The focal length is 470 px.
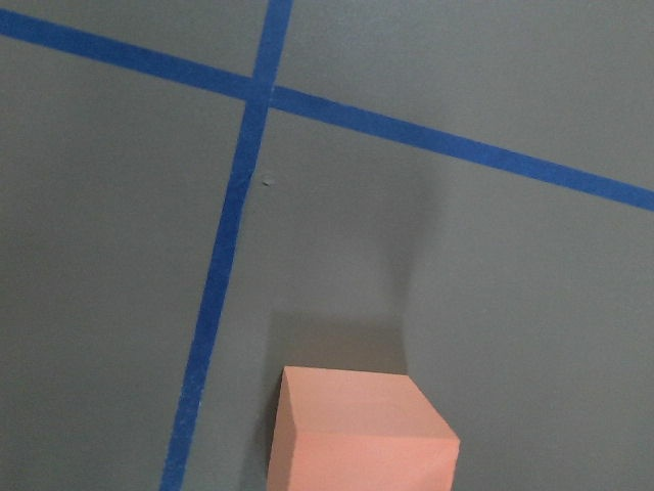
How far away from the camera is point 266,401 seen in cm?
22.4

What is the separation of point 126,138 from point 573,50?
211 mm

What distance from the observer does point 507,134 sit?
0.226 m

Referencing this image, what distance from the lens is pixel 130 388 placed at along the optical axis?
0.212m

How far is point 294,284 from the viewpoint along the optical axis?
0.219m

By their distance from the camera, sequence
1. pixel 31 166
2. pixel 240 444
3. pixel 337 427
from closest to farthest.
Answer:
pixel 337 427 < pixel 31 166 < pixel 240 444

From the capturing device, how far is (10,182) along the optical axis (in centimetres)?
19.2

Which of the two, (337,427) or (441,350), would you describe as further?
(441,350)

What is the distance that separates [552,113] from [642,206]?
2.85 inches

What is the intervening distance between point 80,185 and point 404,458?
169mm

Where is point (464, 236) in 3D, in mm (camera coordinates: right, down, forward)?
(67, -3, 230)

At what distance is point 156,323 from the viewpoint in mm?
210

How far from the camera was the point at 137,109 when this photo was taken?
0.645 feet

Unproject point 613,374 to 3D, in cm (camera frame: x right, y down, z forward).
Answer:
(15.7, 7.2, 25.8)

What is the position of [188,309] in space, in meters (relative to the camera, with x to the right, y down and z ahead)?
(-0.062, 0.030, 0.212)

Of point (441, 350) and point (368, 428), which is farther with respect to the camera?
point (441, 350)

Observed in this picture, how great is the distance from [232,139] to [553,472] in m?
0.245

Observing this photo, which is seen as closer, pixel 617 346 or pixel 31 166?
pixel 31 166

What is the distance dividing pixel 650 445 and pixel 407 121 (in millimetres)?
234

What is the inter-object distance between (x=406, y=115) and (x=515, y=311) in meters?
0.114

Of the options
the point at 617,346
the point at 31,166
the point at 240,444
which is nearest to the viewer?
the point at 31,166

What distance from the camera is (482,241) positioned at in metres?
0.232

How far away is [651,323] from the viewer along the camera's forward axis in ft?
0.844
